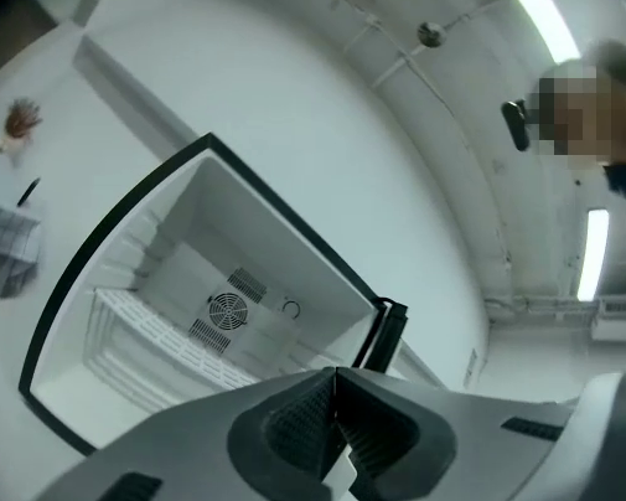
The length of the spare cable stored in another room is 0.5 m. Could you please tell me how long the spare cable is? 0.5 m
The round fan grille at x=229, y=313 is how far from the point at x=343, y=248? 27.5 in
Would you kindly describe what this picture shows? A tilted, wide-angle view from a gripper shows an open, mostly empty small fridge with a vented back panel, in a white room with ceiling lights and a person with a blurred face at the upper right.
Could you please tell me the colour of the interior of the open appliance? White
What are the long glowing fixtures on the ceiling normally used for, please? Lighting the room
